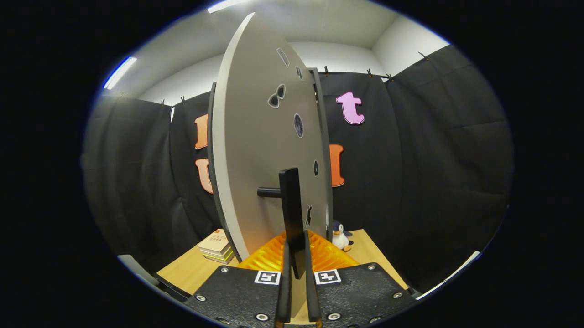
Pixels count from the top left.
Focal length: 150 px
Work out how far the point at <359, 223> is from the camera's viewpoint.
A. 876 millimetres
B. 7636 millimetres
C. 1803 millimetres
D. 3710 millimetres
A.
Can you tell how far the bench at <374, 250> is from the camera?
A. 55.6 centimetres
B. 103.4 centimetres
A.
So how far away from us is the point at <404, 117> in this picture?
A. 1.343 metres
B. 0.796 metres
B.
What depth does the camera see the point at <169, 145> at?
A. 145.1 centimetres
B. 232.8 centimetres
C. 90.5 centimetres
C.
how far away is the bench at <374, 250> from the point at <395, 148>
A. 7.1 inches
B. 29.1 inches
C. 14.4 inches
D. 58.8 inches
B.
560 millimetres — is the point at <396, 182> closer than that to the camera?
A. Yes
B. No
B.
